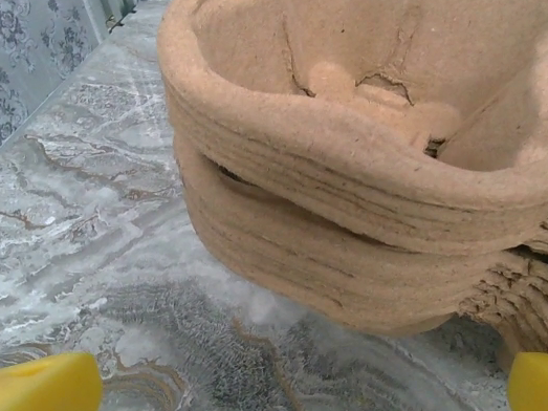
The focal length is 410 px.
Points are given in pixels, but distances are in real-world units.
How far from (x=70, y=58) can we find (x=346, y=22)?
1.187 feet

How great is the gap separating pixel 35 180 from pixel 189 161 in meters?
0.17

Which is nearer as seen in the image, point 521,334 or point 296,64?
point 521,334

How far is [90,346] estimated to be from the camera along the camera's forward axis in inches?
6.72

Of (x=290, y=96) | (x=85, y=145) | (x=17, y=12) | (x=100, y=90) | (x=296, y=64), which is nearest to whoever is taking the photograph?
(x=290, y=96)

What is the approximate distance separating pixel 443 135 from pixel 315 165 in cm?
7.1

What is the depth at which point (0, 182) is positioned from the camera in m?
0.24

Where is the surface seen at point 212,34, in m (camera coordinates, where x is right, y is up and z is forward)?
(-0.014, 0.040, 0.099)

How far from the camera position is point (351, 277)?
10.5 centimetres

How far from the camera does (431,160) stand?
0.07m

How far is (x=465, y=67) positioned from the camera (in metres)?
0.13

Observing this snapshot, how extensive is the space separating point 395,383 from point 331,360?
2.6 cm

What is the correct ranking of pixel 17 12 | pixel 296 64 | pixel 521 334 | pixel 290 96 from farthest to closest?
pixel 17 12 → pixel 296 64 → pixel 521 334 → pixel 290 96

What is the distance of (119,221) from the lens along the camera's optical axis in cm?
21.7

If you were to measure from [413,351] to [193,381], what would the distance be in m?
0.09

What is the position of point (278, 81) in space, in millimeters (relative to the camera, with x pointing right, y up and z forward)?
(1, 38, 126)

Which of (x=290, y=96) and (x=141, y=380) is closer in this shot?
(x=290, y=96)

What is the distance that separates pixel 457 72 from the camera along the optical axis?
0.422 ft

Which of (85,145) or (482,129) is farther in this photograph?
(85,145)

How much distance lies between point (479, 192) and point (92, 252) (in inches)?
7.24

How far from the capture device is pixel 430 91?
135 millimetres

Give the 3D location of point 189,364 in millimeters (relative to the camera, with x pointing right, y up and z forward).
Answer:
(-34, -63, 163)

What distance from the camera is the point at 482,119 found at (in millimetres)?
116
